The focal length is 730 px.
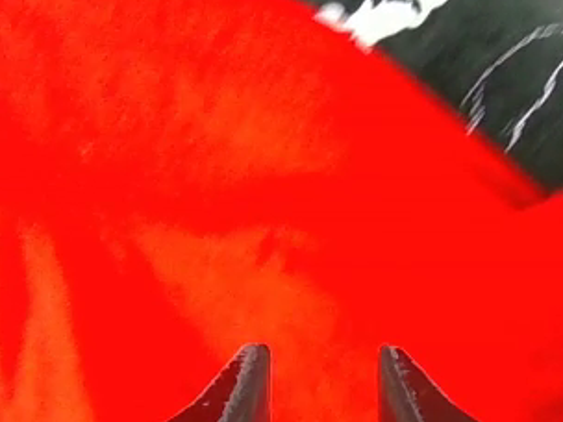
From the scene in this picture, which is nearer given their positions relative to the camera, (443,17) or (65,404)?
(443,17)

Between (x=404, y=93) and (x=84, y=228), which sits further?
(x=84, y=228)

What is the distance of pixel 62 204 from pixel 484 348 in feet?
0.441

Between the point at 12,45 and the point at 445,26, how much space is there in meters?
0.128

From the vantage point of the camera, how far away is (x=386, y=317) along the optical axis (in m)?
0.210

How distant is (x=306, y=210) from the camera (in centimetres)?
21.5

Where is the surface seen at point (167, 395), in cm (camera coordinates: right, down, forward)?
(-3.5, 5.8, 22.5)

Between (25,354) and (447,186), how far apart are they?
5.60 inches

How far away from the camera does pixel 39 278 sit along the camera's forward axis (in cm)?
23.2

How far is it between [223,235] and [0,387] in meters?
0.090

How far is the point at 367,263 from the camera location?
21.2cm

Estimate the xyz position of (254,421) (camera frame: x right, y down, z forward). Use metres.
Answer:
(-0.004, 0.034, 0.115)

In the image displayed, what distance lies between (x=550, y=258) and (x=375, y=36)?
0.265 feet

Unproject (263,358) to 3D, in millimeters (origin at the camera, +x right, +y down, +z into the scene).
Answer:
(-3, 29, 141)

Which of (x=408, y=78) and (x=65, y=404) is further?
(x=65, y=404)

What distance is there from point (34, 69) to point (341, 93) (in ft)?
0.303

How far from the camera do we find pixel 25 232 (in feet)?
0.761

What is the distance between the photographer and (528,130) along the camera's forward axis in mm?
207

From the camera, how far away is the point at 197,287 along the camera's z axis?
22.3 cm

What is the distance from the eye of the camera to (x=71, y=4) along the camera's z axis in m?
0.221

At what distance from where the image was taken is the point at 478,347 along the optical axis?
0.202 m
